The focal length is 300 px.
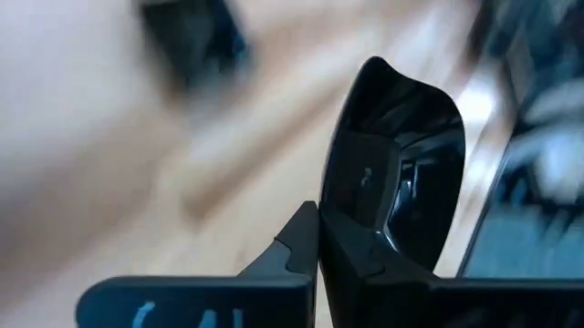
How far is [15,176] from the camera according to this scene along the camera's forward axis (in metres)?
0.133

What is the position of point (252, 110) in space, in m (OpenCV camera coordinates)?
(-0.030, -0.041, 0.216)

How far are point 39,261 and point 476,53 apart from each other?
0.653m

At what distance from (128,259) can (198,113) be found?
0.095 meters

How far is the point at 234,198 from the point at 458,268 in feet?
1.292

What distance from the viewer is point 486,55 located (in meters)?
0.557

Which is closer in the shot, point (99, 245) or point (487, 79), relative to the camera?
point (99, 245)

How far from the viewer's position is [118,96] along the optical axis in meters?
0.161

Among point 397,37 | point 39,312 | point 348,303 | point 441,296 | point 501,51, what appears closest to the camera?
point 441,296

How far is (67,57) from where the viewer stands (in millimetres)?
147

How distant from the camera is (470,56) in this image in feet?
1.675

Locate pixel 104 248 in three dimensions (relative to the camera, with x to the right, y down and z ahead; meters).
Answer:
(-0.099, 0.043, 0.153)

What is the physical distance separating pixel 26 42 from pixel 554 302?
0.662 ft

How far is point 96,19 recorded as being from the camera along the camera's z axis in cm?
15.6

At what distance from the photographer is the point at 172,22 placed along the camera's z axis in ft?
0.587

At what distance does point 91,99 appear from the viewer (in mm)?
153

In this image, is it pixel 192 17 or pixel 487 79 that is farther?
pixel 487 79

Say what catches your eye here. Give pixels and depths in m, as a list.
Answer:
- black dish (392,173): 0.137 m
